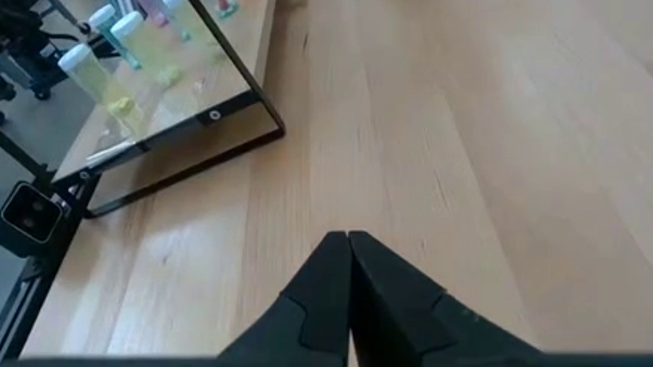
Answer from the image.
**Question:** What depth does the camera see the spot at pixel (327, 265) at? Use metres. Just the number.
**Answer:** 0.084

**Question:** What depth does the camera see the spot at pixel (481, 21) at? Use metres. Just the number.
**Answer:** 0.333

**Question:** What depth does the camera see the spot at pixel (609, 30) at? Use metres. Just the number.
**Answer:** 0.269

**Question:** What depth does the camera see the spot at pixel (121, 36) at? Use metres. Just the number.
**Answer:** 0.362

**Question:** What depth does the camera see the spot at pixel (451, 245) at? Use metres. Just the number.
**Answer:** 0.229

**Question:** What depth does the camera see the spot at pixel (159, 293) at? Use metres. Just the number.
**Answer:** 0.309

